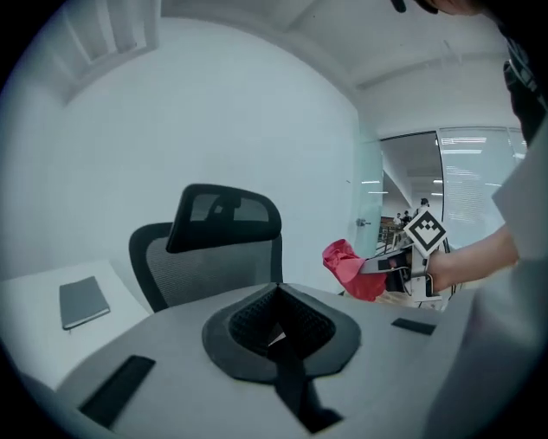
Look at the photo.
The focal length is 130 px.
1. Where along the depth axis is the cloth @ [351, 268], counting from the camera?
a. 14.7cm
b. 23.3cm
b. 23.3cm
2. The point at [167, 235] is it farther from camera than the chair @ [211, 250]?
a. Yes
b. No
b. No
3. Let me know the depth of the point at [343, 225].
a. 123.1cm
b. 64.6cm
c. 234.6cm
a. 123.1cm
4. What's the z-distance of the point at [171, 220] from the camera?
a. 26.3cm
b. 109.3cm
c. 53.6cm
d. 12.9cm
c. 53.6cm
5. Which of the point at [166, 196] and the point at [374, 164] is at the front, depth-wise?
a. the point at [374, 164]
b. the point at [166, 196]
b. the point at [166, 196]
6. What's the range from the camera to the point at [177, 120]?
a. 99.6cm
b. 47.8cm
b. 47.8cm
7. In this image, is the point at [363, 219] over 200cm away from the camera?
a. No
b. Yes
a. No
